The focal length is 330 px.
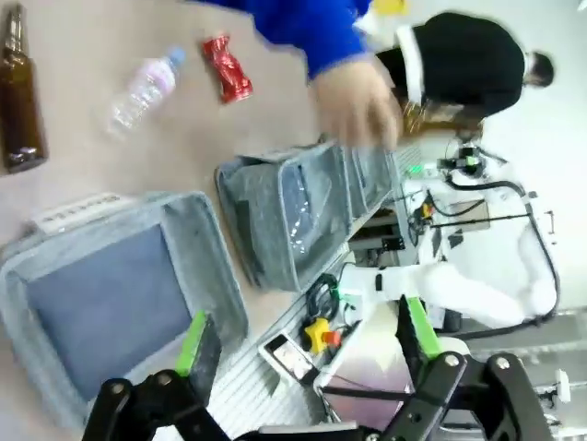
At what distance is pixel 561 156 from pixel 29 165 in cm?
393.3

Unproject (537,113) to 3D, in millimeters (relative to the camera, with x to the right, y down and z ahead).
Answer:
(2510, -1115, 2670)

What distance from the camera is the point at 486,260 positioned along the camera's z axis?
330.1cm

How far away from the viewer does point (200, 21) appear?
1.678 feet

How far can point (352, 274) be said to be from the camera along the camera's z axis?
110.7 cm

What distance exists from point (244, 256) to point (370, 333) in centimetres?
83.1

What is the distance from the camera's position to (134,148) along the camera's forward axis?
40.2 centimetres

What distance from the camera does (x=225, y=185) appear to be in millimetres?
520

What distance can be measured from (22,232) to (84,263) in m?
0.083

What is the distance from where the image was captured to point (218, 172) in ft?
1.725

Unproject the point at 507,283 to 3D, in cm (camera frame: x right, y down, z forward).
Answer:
(244.6, 71.3, 324.2)

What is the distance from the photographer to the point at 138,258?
39.2 cm

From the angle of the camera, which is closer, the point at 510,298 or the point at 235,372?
the point at 235,372

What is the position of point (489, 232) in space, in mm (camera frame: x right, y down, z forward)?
(2111, 127, 3177)

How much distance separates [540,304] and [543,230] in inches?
8.79

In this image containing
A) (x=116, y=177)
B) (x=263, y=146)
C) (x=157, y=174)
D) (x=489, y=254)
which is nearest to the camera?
(x=116, y=177)

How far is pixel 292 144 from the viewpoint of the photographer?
728 millimetres

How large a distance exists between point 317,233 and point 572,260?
12.465 ft

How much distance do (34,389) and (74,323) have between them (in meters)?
0.095

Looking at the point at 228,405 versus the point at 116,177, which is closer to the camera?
the point at 116,177

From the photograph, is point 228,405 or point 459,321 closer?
point 228,405

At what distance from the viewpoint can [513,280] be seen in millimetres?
3183

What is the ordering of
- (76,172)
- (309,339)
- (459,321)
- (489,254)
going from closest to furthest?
(76,172), (309,339), (459,321), (489,254)
